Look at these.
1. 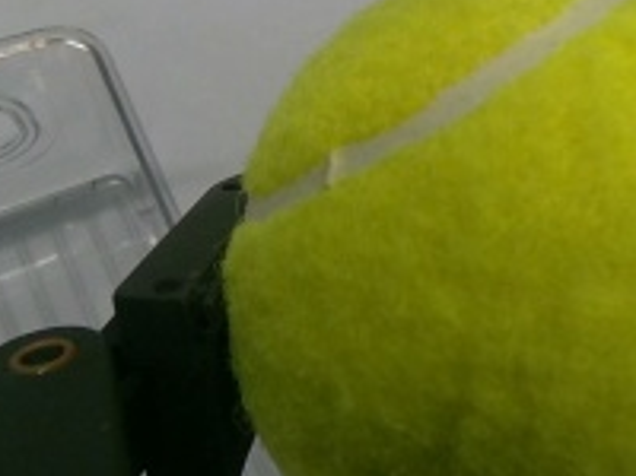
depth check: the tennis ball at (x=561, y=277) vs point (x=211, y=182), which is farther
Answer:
That's point (x=211, y=182).
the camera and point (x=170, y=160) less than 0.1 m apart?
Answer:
No
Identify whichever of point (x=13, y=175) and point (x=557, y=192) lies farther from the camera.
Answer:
Point (x=13, y=175) is the farther one.
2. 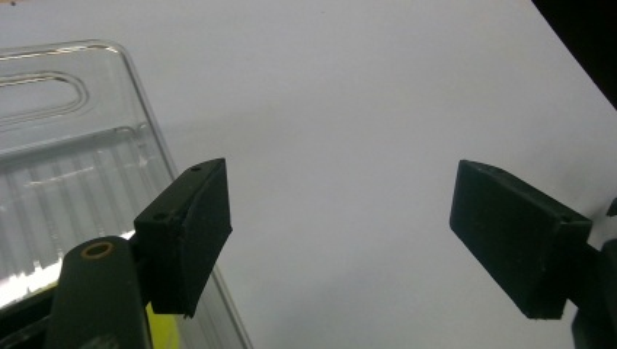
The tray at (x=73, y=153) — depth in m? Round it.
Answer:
It's about 0.19 m away.
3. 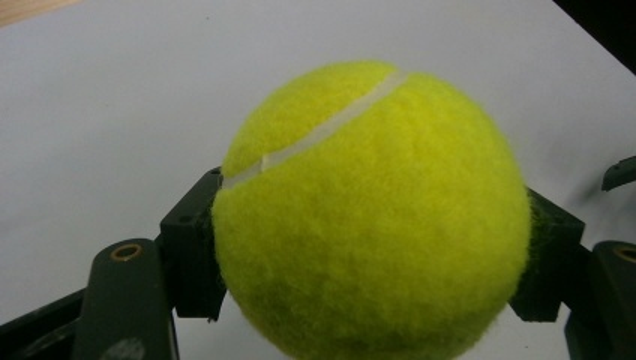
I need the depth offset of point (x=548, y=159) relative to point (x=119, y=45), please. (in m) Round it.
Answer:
Approximately 0.07 m.
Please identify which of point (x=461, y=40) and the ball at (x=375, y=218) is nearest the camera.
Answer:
The ball at (x=375, y=218) is closer.
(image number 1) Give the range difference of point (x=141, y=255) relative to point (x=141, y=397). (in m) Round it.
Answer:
The gap is 0.15 m.
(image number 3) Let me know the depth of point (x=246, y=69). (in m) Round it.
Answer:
Somewhere near 0.24 m.
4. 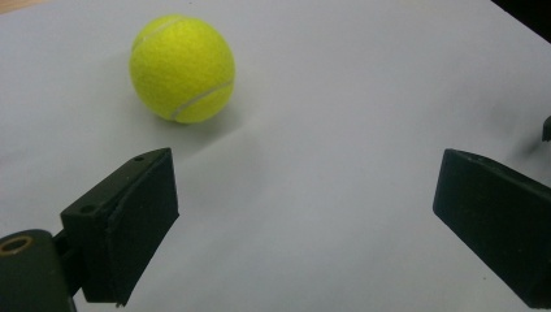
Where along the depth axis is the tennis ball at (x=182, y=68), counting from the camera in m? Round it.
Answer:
Looks like 0.15 m.
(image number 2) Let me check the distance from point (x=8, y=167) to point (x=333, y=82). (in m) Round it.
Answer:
Estimated: 0.23 m.
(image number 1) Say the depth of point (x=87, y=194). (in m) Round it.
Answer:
It's roughly 0.24 m from the lens.
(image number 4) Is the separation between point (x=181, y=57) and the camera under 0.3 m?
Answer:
Yes
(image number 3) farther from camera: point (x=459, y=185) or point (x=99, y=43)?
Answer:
It would be point (x=99, y=43).
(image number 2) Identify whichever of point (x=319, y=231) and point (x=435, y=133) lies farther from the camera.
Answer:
That's point (x=435, y=133).
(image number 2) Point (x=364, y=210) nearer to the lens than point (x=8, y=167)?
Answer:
No
